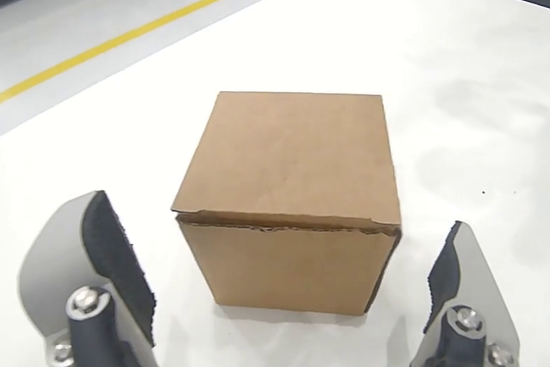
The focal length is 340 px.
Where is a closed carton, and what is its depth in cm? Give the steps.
Location: (291, 205)
Endpoints: (174, 200), (399, 206)
Span in the image = √((399 − 174)² + (206 − 200)²) = 225 px
Real span ≈ 8.3 cm
Distance from the camera = focal length × real span ÷ span in the image = 340 × 8.3 ÷ 225 = 12.5 cm
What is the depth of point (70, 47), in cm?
170.3
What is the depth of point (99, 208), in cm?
10.4
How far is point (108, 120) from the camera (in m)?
0.295
